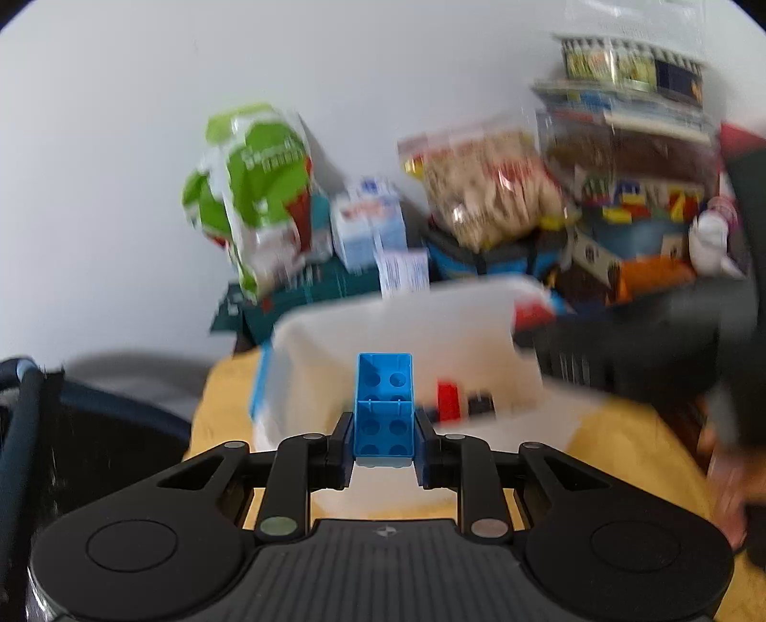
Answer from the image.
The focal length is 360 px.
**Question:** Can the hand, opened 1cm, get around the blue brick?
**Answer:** No

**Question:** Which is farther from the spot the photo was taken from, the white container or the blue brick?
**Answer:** The white container

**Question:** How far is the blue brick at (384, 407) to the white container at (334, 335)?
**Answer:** Approximately 23.0cm

